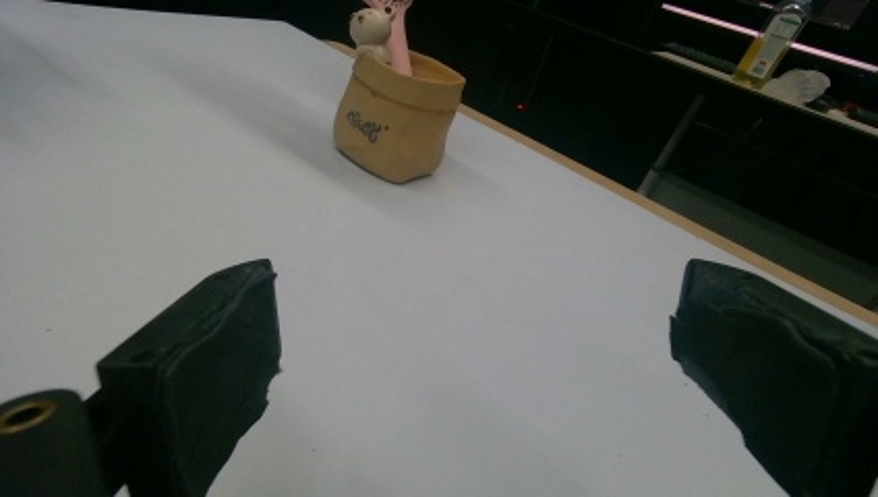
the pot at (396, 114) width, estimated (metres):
0.077
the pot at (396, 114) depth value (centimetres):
29.9
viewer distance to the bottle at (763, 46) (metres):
1.055
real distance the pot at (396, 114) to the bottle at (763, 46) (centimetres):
116.3
